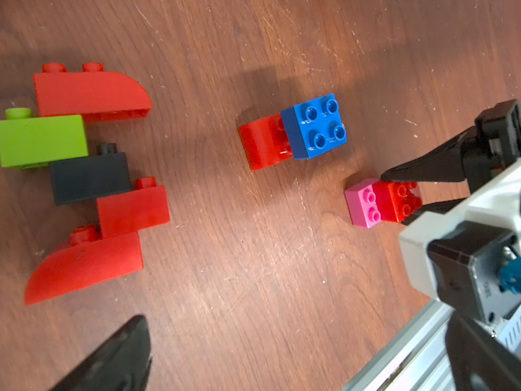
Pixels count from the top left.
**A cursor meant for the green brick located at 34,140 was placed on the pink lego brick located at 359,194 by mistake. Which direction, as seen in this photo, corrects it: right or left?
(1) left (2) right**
1

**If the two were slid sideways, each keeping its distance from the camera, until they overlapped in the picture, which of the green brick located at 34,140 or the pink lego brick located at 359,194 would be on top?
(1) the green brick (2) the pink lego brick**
1

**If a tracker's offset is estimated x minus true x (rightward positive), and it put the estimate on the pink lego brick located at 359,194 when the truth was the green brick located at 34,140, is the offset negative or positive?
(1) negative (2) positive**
2

